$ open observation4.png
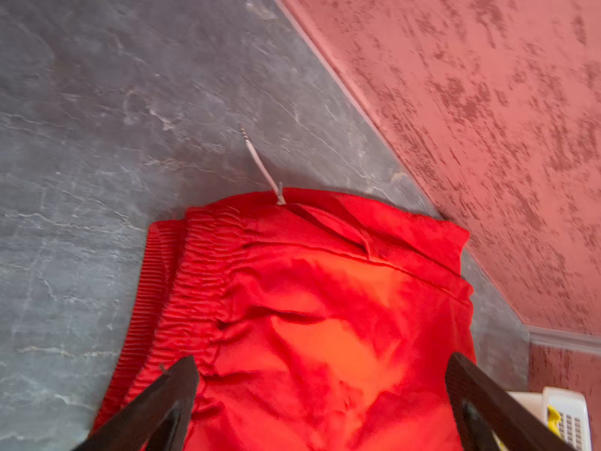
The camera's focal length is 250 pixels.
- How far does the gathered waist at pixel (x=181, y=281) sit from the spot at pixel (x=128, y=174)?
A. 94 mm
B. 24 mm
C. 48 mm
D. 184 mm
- A
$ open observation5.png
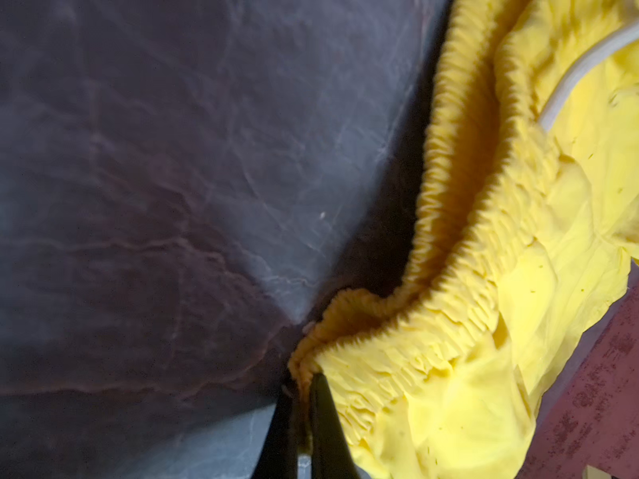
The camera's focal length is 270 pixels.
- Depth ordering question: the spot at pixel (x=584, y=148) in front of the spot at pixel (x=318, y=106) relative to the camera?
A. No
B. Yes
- A
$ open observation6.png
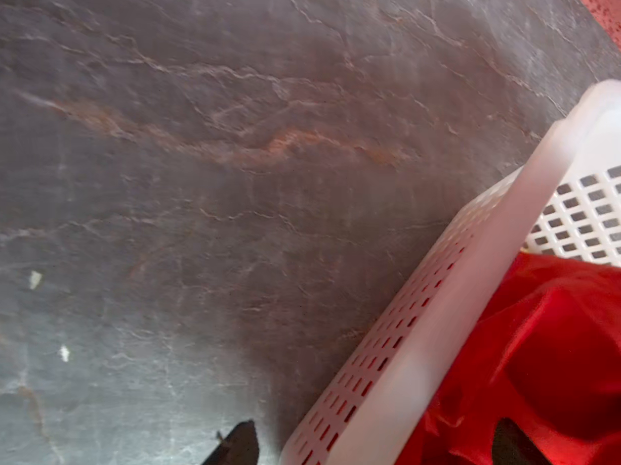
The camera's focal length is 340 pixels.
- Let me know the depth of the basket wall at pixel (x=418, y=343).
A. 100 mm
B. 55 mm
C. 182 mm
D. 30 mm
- A
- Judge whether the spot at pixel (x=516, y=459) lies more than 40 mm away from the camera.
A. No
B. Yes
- B
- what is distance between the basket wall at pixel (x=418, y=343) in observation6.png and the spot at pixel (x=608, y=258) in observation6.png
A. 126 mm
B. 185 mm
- B
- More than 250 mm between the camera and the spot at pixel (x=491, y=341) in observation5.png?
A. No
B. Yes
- A
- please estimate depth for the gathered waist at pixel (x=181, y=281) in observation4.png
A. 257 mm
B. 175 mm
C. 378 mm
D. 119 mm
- B
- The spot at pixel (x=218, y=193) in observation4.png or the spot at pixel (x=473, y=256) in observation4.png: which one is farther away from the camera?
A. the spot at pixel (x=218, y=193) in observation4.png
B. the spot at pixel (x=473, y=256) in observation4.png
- B
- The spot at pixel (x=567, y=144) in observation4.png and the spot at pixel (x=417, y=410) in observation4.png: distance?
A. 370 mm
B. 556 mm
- A
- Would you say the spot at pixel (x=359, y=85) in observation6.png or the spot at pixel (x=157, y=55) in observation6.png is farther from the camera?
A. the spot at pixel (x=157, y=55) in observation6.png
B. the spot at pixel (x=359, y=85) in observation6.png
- B
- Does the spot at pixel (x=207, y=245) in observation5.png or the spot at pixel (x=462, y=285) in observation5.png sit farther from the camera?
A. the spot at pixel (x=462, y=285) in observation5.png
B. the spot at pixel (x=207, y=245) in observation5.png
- A
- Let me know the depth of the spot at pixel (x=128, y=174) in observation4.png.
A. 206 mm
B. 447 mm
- A
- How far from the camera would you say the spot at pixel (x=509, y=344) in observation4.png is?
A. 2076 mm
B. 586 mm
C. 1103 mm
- B
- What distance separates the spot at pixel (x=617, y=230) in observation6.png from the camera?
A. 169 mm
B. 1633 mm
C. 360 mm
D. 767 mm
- A
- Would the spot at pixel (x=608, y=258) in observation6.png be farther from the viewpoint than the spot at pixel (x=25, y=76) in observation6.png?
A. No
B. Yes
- B
